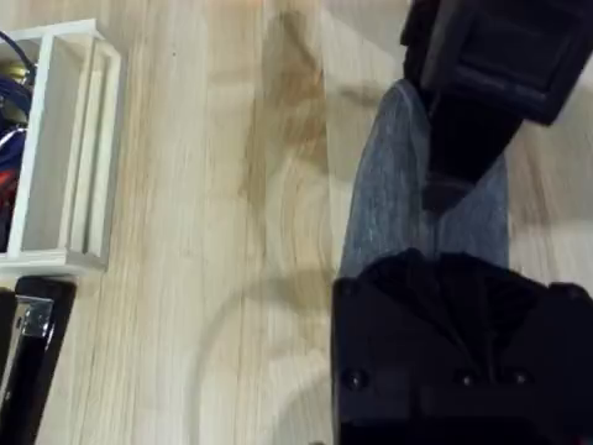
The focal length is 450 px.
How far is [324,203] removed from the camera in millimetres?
306

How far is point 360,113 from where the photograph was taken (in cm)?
31.8

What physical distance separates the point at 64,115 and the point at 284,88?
0.165 m

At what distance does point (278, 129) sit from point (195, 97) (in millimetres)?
74

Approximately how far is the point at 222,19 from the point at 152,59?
0.066 metres

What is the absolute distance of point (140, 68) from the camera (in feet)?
1.222

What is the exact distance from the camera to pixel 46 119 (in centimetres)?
33.1

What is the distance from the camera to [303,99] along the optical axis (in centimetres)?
33.1

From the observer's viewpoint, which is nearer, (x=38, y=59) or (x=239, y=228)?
(x=239, y=228)

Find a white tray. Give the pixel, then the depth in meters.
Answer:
(56, 148), 0.336 meters

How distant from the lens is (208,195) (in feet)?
1.077

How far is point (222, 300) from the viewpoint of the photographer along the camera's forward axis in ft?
1.001

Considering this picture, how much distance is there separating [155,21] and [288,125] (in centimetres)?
15.6

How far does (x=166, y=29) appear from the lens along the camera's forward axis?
1.235ft

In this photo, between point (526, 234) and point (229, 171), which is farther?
point (229, 171)

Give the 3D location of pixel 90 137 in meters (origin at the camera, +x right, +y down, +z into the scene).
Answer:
(-0.155, -0.064, 0.350)

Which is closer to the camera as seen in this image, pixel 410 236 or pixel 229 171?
pixel 410 236

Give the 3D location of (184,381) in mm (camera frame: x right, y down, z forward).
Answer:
(-72, 104, 297)

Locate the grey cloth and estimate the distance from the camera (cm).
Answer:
[391, 174], 22.2 cm
